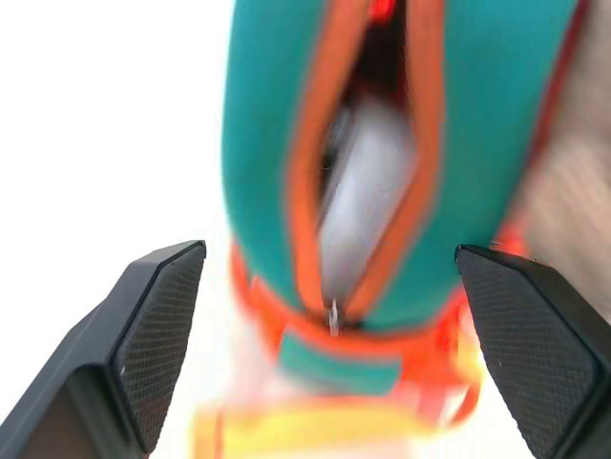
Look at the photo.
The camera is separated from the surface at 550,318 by 2.6 inches.
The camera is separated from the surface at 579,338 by 2.4 inches.
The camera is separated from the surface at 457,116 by 3.0 inches.
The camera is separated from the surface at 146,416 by 2.6 inches.
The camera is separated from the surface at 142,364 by 2.6 inches.
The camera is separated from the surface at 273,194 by 3.6 inches.
